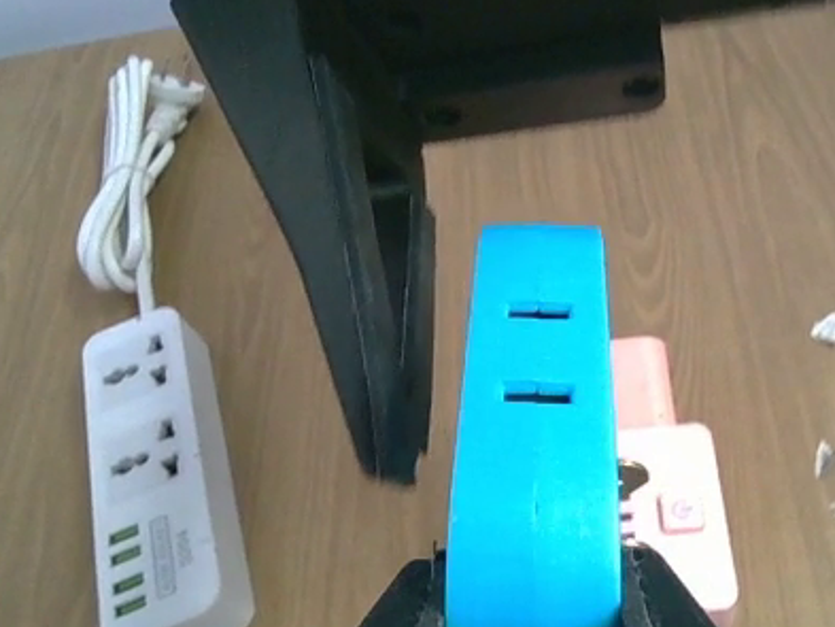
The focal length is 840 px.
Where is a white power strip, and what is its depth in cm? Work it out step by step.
Pixel: (168, 483)
Opposite edges: (83, 366), (206, 356)
Apparent size = √((206 − 83)² + (366 − 356)²) = 123 px
Real size ≈ 5.5 cm
Distance from the camera = focal length × real size / apparent size = 840 × 5.5 / 123 = 37.6 cm
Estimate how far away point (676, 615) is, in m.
0.076
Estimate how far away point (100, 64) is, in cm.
58.7
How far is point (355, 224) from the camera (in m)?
0.117
